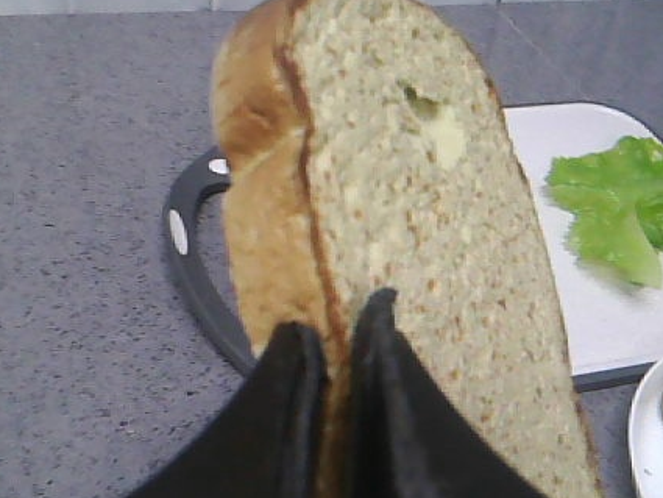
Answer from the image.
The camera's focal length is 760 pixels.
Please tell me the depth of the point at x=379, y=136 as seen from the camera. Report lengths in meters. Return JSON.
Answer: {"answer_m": 0.145}
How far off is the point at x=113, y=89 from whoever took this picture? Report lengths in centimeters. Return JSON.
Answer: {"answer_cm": 55.0}
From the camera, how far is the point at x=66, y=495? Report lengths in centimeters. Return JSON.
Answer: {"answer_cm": 32.0}
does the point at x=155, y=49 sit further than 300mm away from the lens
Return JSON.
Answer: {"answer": true}
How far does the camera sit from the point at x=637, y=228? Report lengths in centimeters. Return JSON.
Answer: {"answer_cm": 45.2}
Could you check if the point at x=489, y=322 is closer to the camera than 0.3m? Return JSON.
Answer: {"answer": true}
